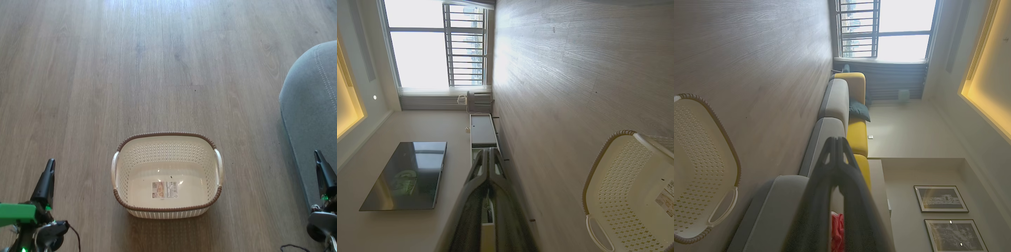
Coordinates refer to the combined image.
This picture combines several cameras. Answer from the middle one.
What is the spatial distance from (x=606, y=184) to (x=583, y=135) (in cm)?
33.5

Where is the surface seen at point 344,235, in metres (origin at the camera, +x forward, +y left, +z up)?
(1.470, 1.551, -1.070)

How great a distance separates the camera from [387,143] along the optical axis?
2719 mm

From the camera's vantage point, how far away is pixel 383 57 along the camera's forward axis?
11.013 feet

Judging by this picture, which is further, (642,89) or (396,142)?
(396,142)

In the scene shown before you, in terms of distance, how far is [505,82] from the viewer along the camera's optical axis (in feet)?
8.050

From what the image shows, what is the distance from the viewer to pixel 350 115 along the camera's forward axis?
8.967ft

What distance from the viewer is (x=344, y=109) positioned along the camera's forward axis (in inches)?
101.94

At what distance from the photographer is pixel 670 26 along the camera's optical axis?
0.437 metres

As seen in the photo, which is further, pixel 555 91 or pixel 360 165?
pixel 360 165

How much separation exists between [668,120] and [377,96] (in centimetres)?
439.3

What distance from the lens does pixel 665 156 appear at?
12.74 inches

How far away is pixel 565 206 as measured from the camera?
97.8 centimetres

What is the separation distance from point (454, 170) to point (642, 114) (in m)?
2.106

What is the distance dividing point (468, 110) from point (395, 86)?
179.0 centimetres

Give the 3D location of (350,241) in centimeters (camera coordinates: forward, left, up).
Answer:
(143.2, 145.5, -109.4)

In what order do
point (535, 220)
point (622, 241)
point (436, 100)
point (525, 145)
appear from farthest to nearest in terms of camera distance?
point (436, 100) > point (525, 145) > point (535, 220) > point (622, 241)

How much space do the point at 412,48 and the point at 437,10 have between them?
96.9 centimetres

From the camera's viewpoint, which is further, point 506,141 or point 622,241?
point 506,141

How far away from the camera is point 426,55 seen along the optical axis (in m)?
3.742

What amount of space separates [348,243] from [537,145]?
1945 mm

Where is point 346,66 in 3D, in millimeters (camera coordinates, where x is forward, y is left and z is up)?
(2519, 2604, 980)

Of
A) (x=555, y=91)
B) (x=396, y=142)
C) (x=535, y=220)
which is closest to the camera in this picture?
(x=555, y=91)
